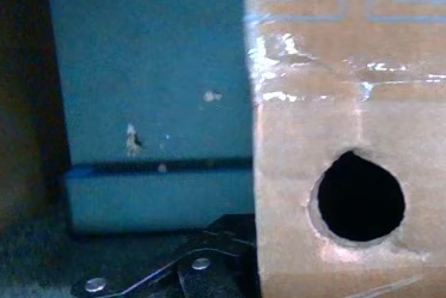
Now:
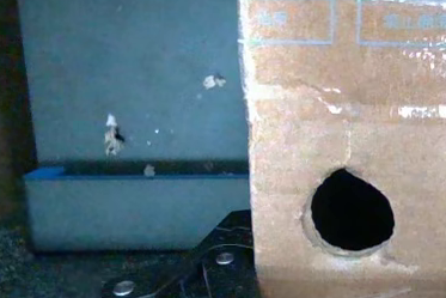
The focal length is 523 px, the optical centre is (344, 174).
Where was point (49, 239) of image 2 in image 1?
[86, 225]
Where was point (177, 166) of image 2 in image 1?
[185, 165]
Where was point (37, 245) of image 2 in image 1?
[76, 230]
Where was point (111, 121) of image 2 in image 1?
[131, 129]
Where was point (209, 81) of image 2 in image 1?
[208, 96]
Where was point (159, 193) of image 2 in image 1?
[172, 187]
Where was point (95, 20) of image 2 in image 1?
[117, 47]
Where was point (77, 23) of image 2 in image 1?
[102, 49]
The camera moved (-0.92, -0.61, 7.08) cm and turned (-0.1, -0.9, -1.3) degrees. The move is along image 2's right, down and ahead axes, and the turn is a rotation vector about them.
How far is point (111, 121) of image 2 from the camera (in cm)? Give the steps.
Match in image 1: (131, 129)
Lens distortion: small
With the camera's turn undone = (131, 129) rotated by (0.1, 0.9, 1.3) degrees = (142, 124)
Shift in x = 142 - 111 = 31 px
Pixels from centre = 142 - 344 = -202 px
Depth = (focal length * move right - pixels from centre * move ahead) / shift = (523 * (-0.92) - (-202) * 7.08) / 31 = (-481.16 - (-1430.16)) / 31 = 949 / 31 = 30.6 cm
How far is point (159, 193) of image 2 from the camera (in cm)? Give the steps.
Match in image 1: (172, 187)
Lens distortion: small
With the camera's turn undone = (172, 187) rotated by (0.1, 0.9, 1.3) degrees = (181, 182)
Shift in x = 181 - 159 = 22 px
Pixels from centre = 181 - 344 = -163 px
Depth = (focal length * move right - pixels from centre * move ahead) / shift = (523 * (-0.92) - (-163) * 7.08) / 22 = (-481.16 - (-1154.04)) / 22 = 672.88 / 22 = 30.6 cm
